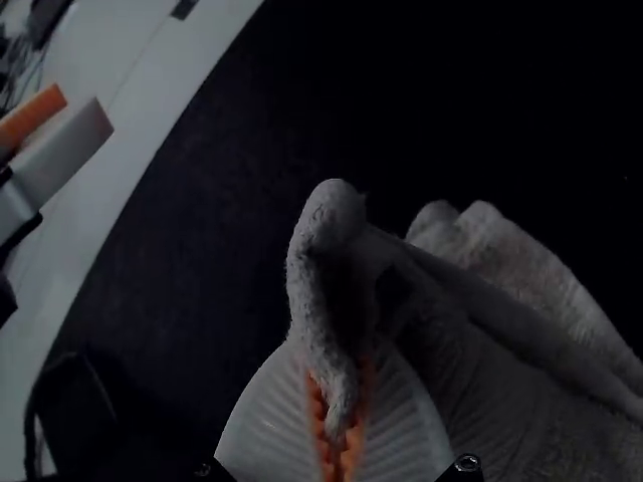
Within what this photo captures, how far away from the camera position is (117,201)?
459mm

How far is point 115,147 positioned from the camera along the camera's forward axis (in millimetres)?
498

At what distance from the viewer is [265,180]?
330mm

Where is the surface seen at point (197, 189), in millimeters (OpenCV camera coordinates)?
(-90, -43, 372)

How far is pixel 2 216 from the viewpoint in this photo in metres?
0.14

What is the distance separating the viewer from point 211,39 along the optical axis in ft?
1.46

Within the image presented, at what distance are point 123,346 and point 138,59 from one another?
322 mm

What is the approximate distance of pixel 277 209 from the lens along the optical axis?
316mm

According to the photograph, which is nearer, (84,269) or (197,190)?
(197,190)

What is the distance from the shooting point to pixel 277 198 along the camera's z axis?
319 mm

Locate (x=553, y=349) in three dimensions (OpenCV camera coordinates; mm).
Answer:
(76, 33, 171)

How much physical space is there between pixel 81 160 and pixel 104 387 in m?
0.26

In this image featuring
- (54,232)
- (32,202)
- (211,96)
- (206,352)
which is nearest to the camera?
(32,202)

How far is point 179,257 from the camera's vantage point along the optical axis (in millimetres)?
362

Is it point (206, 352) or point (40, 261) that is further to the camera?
point (40, 261)

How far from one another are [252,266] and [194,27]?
28.4 cm

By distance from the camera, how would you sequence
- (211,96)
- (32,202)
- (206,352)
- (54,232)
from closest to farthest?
(32,202), (206,352), (211,96), (54,232)

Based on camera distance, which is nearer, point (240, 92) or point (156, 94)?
point (240, 92)

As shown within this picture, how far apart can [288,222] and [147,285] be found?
134 millimetres

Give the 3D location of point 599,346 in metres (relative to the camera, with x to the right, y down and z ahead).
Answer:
(0.093, 0.033, 0.168)

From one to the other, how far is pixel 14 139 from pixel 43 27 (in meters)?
0.98

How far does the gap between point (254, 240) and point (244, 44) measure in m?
0.17

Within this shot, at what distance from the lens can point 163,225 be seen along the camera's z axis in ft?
1.26
